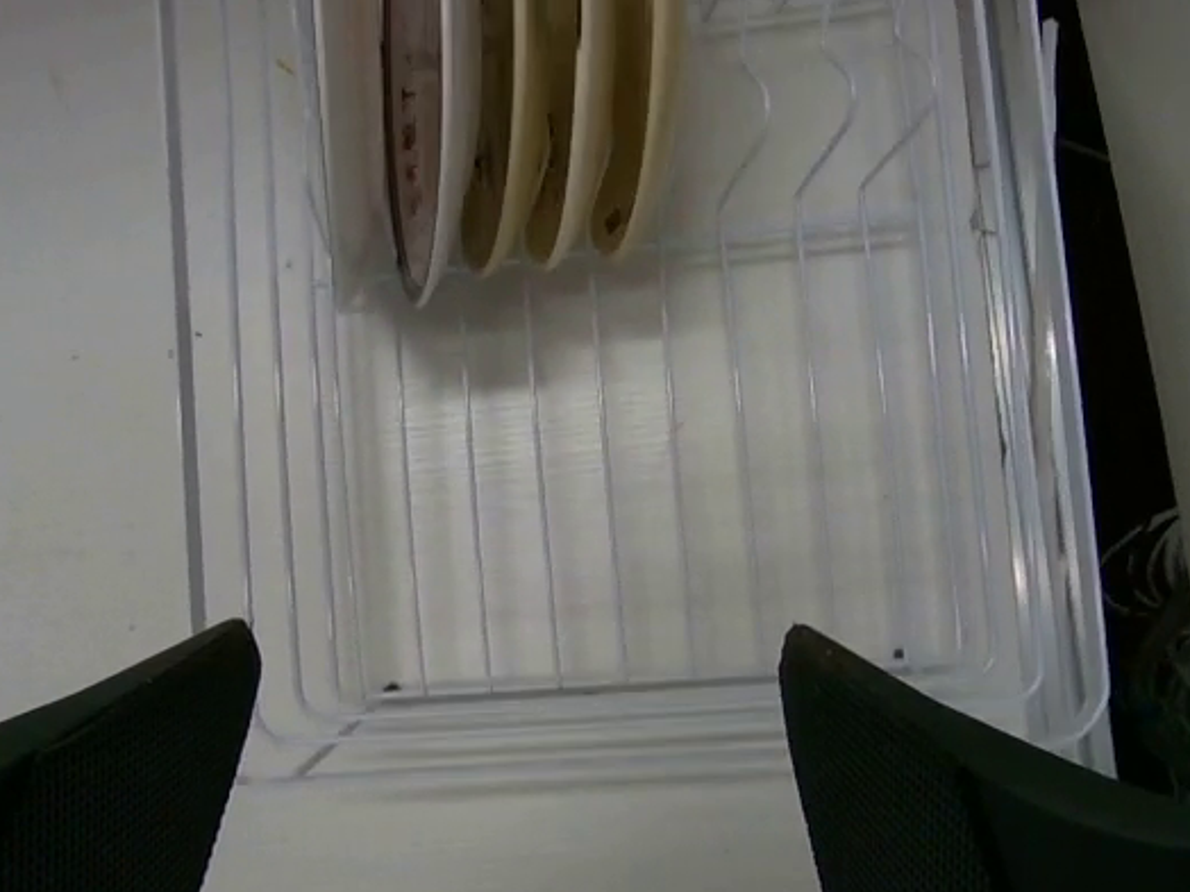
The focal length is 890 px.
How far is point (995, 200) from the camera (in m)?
0.397
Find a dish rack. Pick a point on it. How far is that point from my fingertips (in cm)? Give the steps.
Where the fingertips would meet: pixel (519, 643), depth ≈ 14.9 cm
Dish rack: pixel (523, 520), depth ≈ 42.0 cm
Forward = object depth − fingertip depth = 42.0 − 14.9 = 27.1 cm
Right of the fingertips ≈ -0.9 cm
Down from the fingertips ≈ -2.8 cm
Total distance = √(forward² + right² + down²) = √(27.1² + (-0.9)² + (-2.8)²) = 27.3 cm
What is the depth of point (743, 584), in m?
0.405
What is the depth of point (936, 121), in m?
0.401
